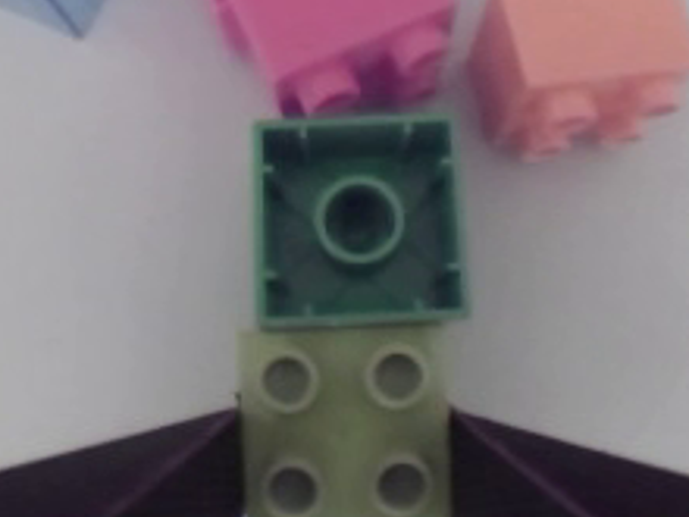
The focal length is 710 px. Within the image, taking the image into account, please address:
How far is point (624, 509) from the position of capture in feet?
0.17

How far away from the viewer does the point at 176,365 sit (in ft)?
0.41

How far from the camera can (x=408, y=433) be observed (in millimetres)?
101

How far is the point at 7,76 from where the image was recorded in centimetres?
13.4

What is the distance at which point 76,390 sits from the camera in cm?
12.4

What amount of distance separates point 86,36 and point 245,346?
0.253 feet

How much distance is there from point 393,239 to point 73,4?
7.9cm

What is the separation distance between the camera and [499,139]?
0.13m

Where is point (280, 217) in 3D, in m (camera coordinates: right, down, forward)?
(-0.010, -0.006, 0.111)

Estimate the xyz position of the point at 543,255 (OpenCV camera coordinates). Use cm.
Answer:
(3.6, 0.0, 12.7)

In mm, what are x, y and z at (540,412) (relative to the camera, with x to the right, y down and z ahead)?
(35, 28, 123)

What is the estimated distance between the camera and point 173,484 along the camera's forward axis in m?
0.07

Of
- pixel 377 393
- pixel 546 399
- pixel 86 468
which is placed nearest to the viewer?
pixel 86 468

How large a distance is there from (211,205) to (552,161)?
0.06 metres

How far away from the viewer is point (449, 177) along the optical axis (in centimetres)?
10.7

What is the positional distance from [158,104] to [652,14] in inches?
3.58

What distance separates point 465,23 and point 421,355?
6.9cm

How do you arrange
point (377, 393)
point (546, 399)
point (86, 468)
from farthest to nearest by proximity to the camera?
point (546, 399) → point (377, 393) → point (86, 468)

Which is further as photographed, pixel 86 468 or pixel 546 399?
pixel 546 399

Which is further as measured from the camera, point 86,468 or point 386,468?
point 386,468

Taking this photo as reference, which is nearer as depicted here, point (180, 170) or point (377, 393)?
point (377, 393)

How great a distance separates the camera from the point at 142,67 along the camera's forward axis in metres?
0.13
